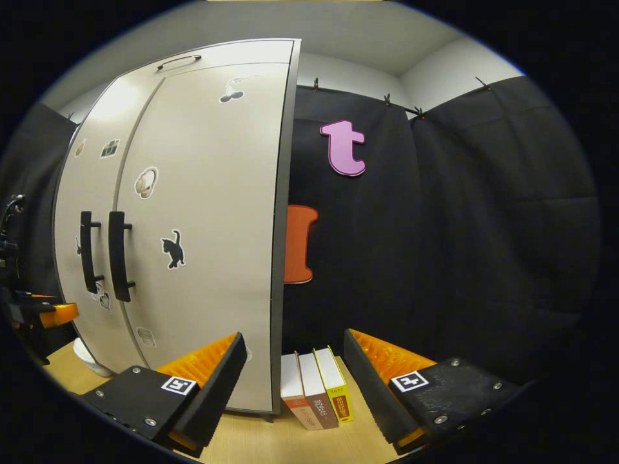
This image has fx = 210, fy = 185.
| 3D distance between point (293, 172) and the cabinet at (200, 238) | 0.674 m |
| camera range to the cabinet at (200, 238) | 0.241 m |
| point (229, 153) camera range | 0.246 m |
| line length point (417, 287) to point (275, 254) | 0.909 m |
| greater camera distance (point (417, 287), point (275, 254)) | Point (417, 287) |
